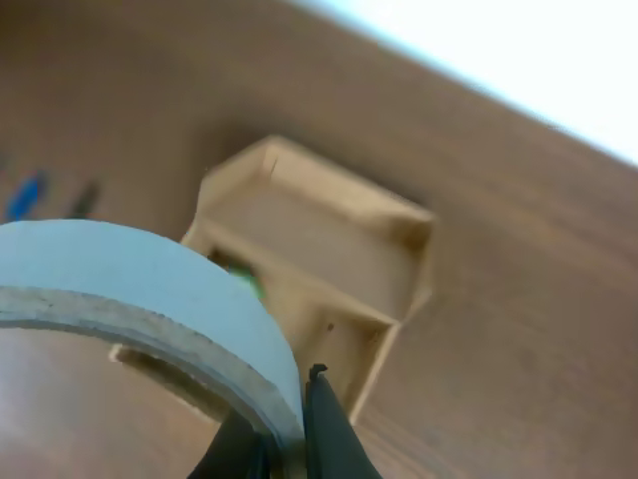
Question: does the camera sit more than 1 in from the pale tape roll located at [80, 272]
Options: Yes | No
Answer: Yes

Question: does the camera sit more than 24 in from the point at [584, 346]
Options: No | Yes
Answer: No

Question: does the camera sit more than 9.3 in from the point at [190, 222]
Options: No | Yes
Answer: Yes

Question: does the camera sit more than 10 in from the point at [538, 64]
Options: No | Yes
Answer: Yes

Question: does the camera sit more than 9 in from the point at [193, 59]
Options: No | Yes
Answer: Yes

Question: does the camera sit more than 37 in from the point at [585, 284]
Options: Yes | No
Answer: No

